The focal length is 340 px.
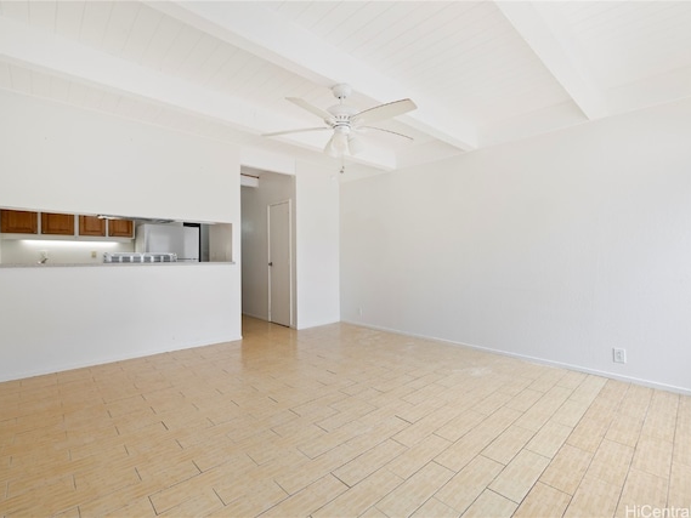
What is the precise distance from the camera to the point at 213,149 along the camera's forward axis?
453cm

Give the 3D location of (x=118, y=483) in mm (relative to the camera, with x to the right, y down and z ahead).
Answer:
(-1227, 1211, 1820)

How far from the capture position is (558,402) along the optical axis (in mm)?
2906

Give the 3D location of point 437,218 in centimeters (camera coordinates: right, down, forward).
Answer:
(128, -56, 484)

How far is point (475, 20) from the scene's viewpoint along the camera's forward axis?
2.36 meters

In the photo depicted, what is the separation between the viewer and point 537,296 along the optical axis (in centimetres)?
392

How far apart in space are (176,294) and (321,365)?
6.83ft

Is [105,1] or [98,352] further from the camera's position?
[98,352]

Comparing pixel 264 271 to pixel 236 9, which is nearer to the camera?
pixel 236 9

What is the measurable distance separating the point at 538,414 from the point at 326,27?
10.7ft

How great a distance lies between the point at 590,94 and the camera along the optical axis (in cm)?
305

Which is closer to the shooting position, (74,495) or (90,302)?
(74,495)

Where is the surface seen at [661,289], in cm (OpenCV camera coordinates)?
(282, 27, 315)

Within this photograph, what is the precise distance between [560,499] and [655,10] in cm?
305

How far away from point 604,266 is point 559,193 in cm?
86

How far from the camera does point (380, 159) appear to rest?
515 centimetres

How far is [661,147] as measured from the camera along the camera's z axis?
3.14m

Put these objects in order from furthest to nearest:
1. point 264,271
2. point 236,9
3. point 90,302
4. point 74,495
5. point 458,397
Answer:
point 264,271, point 90,302, point 458,397, point 236,9, point 74,495

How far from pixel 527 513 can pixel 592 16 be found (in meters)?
3.02

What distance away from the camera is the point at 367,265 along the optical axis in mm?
5829

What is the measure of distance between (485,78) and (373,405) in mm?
3046

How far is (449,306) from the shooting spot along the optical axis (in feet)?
15.5

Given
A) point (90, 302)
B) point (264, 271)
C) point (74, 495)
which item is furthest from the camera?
point (264, 271)
